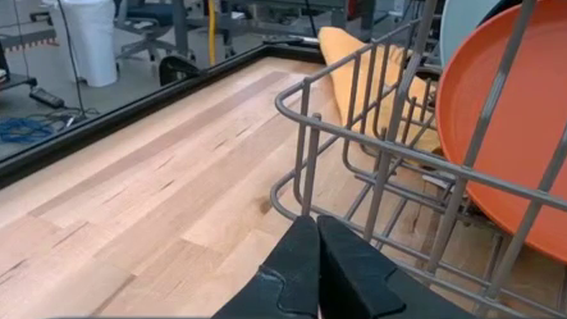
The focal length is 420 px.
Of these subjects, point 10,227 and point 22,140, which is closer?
point 10,227

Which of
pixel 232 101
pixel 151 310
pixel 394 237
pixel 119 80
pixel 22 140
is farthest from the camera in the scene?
pixel 119 80

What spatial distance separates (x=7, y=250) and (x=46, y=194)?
7.8cm

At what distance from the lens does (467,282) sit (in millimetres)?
283

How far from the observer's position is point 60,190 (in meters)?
0.38

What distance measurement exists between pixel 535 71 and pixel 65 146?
427 millimetres

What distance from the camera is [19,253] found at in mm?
300

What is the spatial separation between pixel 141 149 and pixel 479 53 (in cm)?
33.7

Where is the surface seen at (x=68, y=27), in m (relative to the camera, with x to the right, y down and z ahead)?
(-1.416, -0.868, 2.717)

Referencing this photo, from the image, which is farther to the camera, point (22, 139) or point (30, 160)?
point (22, 139)

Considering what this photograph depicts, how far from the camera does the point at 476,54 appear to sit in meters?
0.28

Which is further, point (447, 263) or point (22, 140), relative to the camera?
point (22, 140)

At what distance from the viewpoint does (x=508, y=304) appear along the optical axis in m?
0.27

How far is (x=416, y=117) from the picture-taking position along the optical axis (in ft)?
1.73

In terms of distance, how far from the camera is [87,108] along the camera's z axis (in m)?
2.59

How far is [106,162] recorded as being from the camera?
16.63 inches

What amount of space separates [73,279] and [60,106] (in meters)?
2.58

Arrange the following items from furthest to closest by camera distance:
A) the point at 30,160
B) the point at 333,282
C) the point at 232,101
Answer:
the point at 232,101 → the point at 30,160 → the point at 333,282

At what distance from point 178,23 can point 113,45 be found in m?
0.51

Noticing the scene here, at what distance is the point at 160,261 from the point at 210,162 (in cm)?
14.8

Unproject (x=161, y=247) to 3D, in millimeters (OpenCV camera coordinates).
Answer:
(-91, 66, 308)

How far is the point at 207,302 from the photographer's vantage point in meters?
0.26

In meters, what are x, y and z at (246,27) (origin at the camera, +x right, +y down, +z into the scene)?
(-0.270, -0.955, 3.023)
